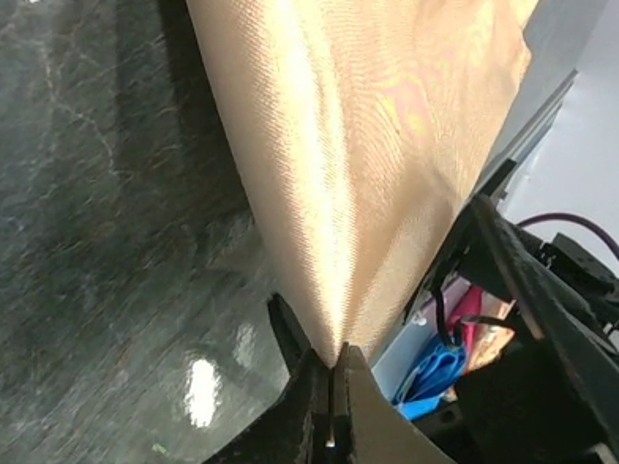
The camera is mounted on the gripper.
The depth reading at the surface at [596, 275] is four hundred sixty-two millimetres.
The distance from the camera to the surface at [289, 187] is one hundred twenty-nine millimetres.
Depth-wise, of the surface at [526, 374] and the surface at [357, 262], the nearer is the surface at [357, 262].
